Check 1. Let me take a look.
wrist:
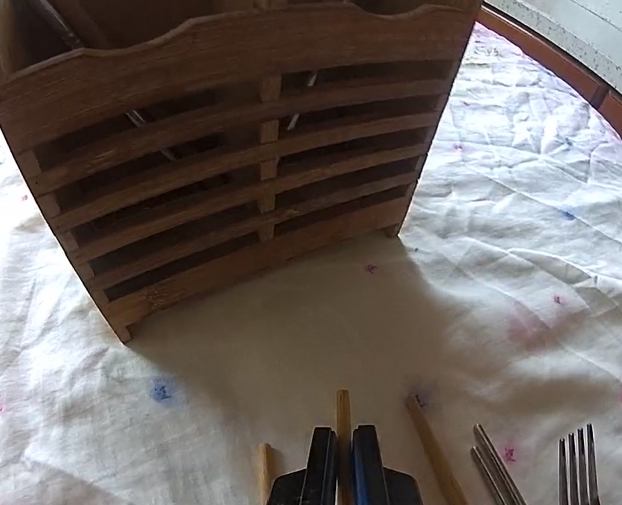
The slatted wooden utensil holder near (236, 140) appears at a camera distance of 12.5 cm.
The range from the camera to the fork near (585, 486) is 12.6 cm.
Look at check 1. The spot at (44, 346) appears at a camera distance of 15.3 cm.
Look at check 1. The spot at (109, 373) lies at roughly 14.9 cm from the camera.
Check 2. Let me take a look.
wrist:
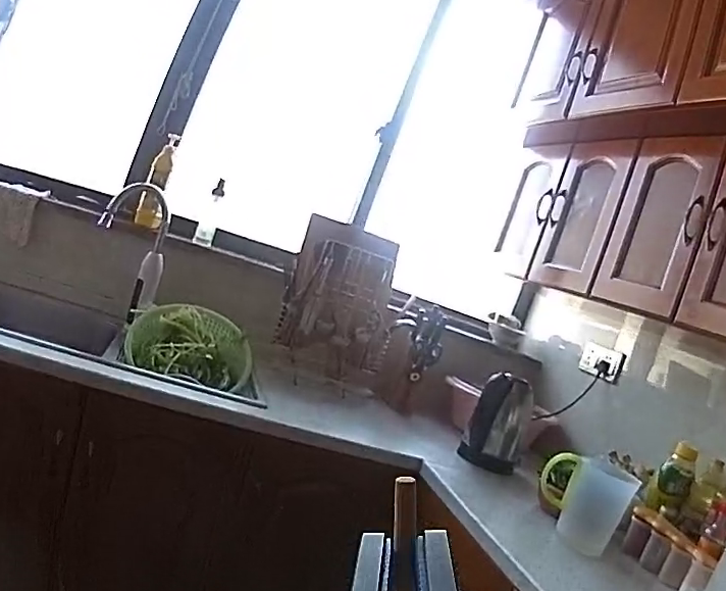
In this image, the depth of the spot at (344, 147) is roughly 195.2 cm.
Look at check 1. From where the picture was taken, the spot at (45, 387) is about 14.2 cm away.
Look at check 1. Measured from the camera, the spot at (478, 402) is 15.3 cm away.
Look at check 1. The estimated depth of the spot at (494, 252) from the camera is 20.6 cm.
